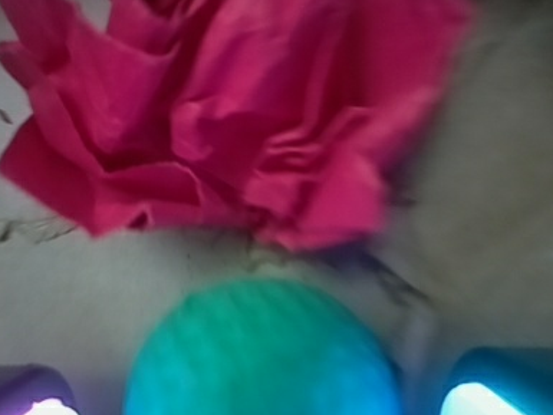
From the lens, pixel x=494, y=20 is about 8.5 cm away.
distance from pixel x=279, y=272 to the red ruffled tuft at x=231, y=94 is roughly 4.1 cm
The estimated depth of pixel x=50, y=43 from the camera is 5.6 cm.
Along the camera's viewing axis, the red ruffled tuft at x=231, y=94 is 5.4 cm out.
Pixel x=279, y=272 lies at roughly 8.6 cm from the camera.
Of pixel x=147, y=286 and pixel x=208, y=168, the more distant from the viewpoint is pixel x=147, y=286.
Pixel x=385, y=283 lies at roughly 8.3 cm from the camera.
From the viewpoint of this photo, pixel x=545, y=114 is 8.3 cm away.
